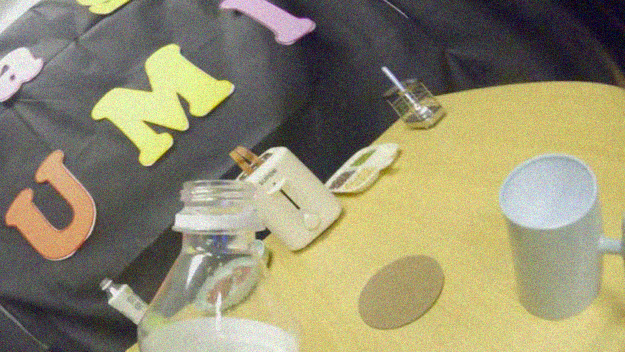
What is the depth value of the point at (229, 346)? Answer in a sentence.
Measured from the camera, the point at (229, 346) is 7.8 cm away.
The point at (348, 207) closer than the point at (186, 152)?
Yes
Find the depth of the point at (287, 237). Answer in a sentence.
The distance between the lens and the point at (287, 237) is 49.4 cm.
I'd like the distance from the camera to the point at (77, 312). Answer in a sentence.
The point at (77, 312) sits 59.1 cm from the camera.
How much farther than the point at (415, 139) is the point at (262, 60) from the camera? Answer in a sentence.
The point at (262, 60) sits deeper in the scene than the point at (415, 139), by 12.7 cm.
